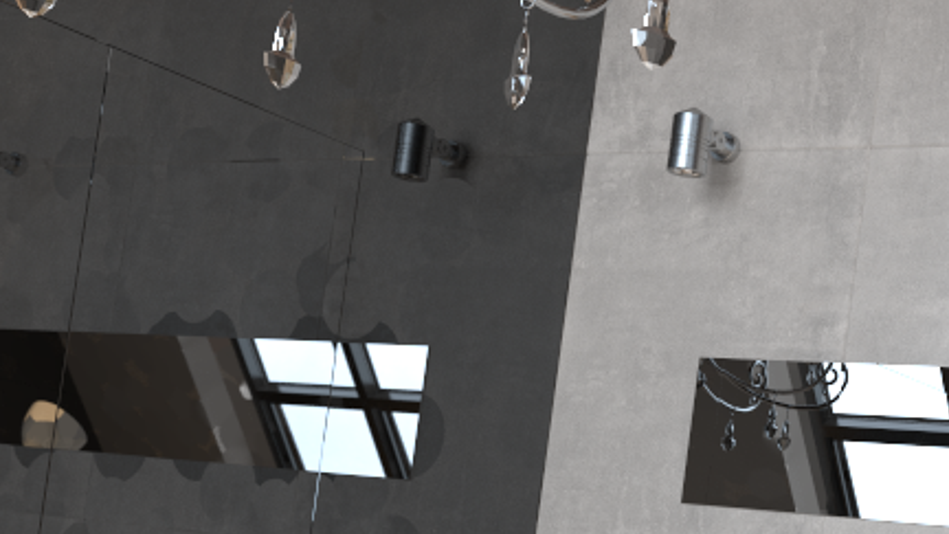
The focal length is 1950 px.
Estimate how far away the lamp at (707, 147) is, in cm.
493.3
